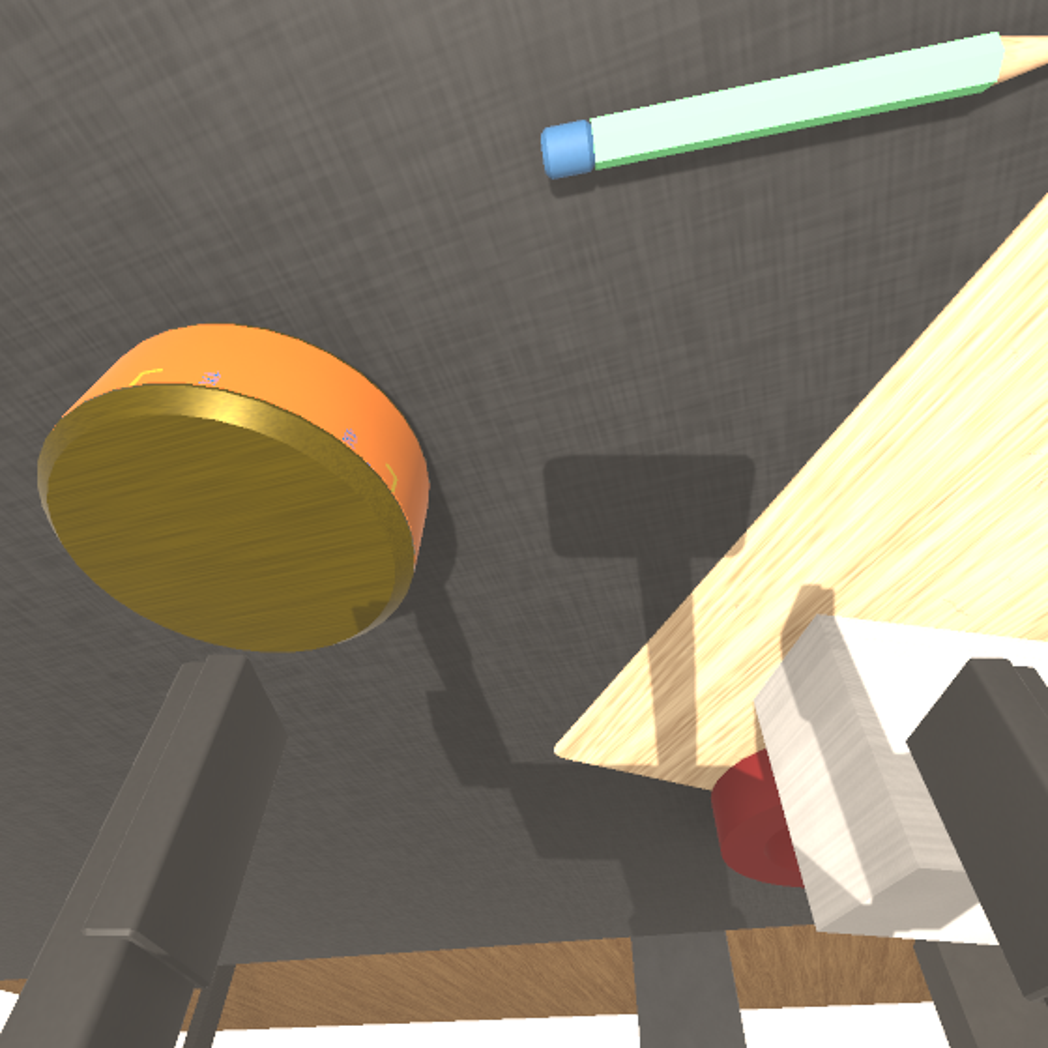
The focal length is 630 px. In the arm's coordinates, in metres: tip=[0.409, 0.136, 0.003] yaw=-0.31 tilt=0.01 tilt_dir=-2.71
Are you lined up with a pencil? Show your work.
Pencil: at (790, 103)
Going straight down, the gripper lands at: (578, 419)
Gap right in the image: about 0.033 m
Gap up in the image: about 0.069 m
Image right, in the arm's axes = (cos(yaw), sin(yaw)) = (cos(-0.31), sin(-0.31)) = (0.952, -0.305)
Image up, in the arm's axes = (-sin(yaw), cos(yaw)) = (0.305, 0.952)
Move = gap right * image right + gap up * image up = 0.033 * (0.952, -0.305) + 0.069 * (0.305, 0.952) = (0.052, 0.056) m
New position = tip + move = (0.409, 0.136) + (0.052, 0.056) = (0.461, 0.192) m
Length of the move = sqrt(0.052^2 + 0.056^2) = 0.076 m
Lined up (within 0.02 m)? 0.076 >= 0.02, so no
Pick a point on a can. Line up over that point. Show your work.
Can: at (240, 489)
Going straight down, the gripper lands at: (578, 419)
Gap right in the image: about -0.072 m
Gap up in the image: about 0.006 m, after correcting for the viewing angle (in raw pixels, the point is below the landing spot)
Image right, in the arm's axes = (cos(yaw), sin(yaw)) = (cos(-0.31), sin(-0.31)) = (0.952, -0.305)
Image up, in the arm's axes = (-sin(yaw), cos(yaw)) = (0.305, 0.952)
Move = gap right * image right + gap up * image up = -0.072 * (0.952, -0.305) + 0.006 * (0.305, 0.952) = (-0.067, 0.028) m
New position = tip + move = (0.409, 0.136) + (-0.067, 0.028) = (0.342, 0.164) m
Length of the move = sqrt((-0.067)^2 + 0.028^2) = 0.073 m
Lined up to begin with (within 0.02 m)? 0.073 >= 0.02, so no
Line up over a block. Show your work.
Block: at (871, 777)
Going straight down, the gripper lands at: (578, 419)
Gap right in the image: about 0.083 m
Gap up in the image: about -0.081 m
Image right, in the arm's axes = (cos(yaw), sin(yaw)) = (cos(-0.31), sin(-0.31)) = (0.952, -0.305)
Image up, in the arm's axes = (-sin(yaw), cos(yaw)) = (0.305, 0.952)
Move = gap right * image right + gap up * image up = 0.083 * (0.952, -0.305) + (-0.081) * (0.305, 0.952) = (0.054, -0.102) m
New position = tip + move = (0.409, 0.136) + (0.054, -0.102) = (0.463, 0.034) m
Length of the move = sqrt(0.054^2 + (-0.102)^2) = 0.115 m
Lined up to begin with (within 0.02 m)? 0.115 >= 0.02, so no
